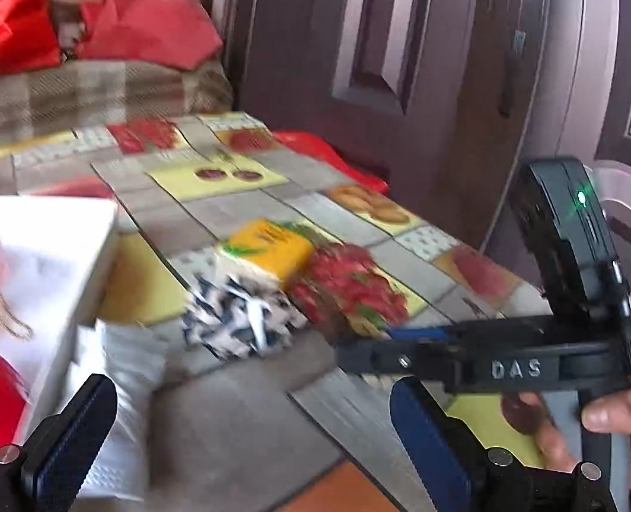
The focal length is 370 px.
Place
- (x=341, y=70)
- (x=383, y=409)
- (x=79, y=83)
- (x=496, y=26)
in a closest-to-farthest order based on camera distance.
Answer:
(x=383, y=409) → (x=496, y=26) → (x=79, y=83) → (x=341, y=70)

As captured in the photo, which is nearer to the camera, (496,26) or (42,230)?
(42,230)

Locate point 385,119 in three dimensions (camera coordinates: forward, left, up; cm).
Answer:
(76.1, -16.2, 30.0)

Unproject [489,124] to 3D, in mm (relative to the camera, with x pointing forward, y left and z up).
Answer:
(491, -271, 201)

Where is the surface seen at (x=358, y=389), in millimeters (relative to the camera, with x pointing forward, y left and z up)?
(204, -27, -77)

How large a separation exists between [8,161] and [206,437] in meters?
0.473

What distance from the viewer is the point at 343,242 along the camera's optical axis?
0.350 metres

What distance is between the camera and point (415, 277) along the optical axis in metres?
0.325

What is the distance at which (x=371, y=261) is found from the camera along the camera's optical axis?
13.11 inches

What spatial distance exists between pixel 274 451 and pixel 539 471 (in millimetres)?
124

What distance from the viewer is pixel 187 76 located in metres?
0.652

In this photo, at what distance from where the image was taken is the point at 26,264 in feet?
0.705

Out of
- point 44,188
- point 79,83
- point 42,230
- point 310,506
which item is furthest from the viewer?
point 79,83

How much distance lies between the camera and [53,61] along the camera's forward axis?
0.500 meters

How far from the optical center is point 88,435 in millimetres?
73

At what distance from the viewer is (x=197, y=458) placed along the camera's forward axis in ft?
0.464

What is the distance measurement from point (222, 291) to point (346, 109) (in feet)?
2.441

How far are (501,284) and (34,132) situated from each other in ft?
2.553

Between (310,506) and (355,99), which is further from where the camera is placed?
(355,99)

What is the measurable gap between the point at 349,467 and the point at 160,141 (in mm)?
500

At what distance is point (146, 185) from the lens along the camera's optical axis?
374mm

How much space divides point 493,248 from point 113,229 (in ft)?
1.823

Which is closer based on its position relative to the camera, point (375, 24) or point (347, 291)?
point (347, 291)
